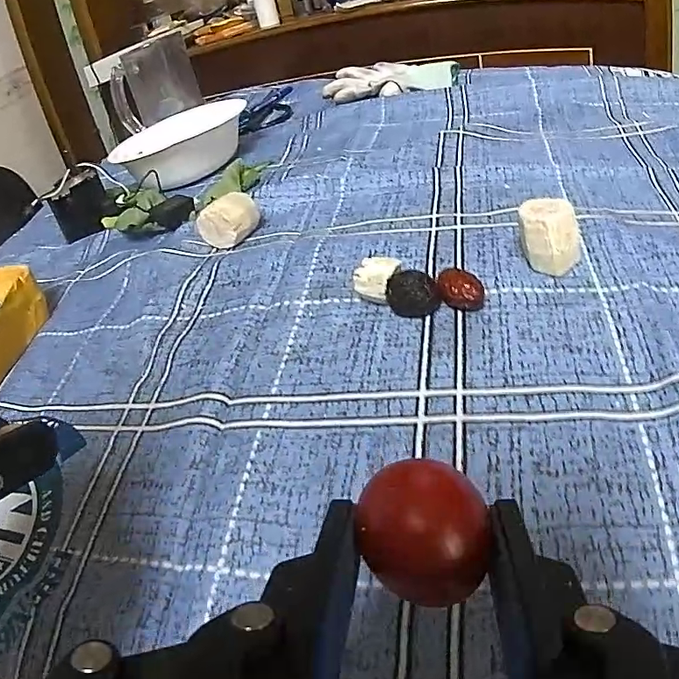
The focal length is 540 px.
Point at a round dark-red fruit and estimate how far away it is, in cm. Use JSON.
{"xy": [423, 532], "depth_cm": 9.7}
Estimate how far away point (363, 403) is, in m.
0.210
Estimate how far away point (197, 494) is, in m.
0.188
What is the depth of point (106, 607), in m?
0.155
